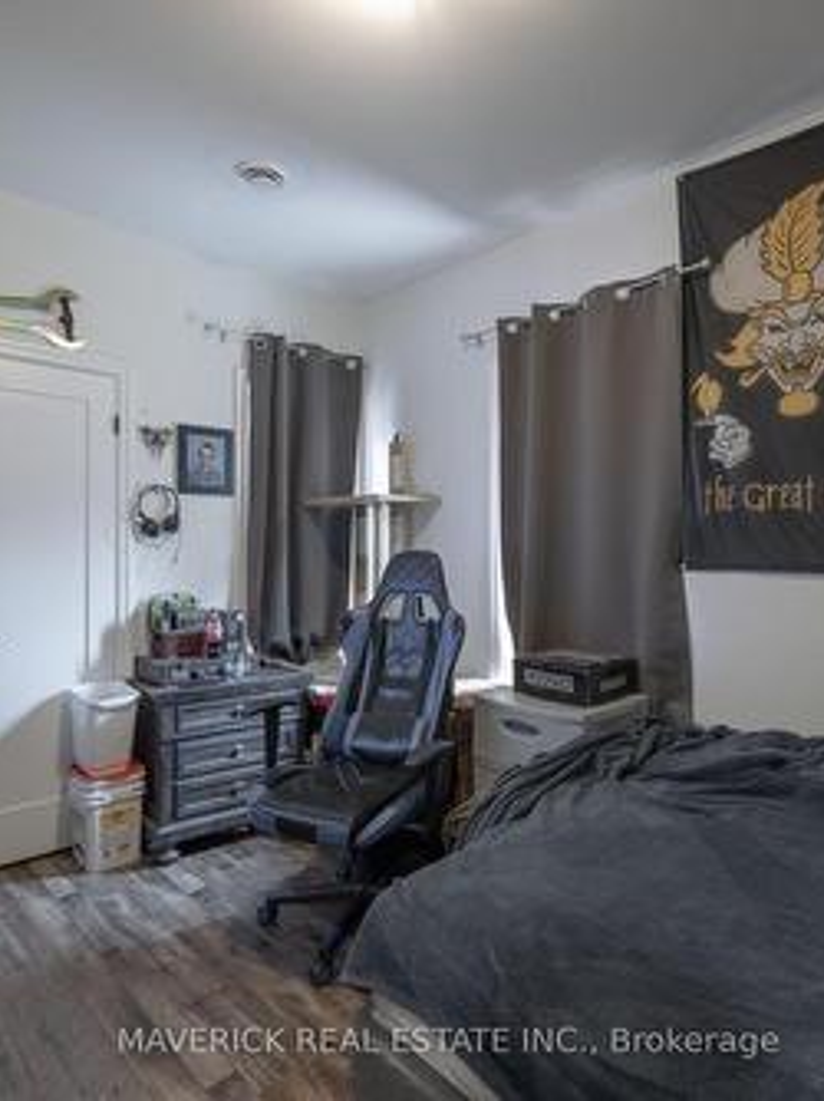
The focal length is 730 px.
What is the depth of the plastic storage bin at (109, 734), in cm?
290.1
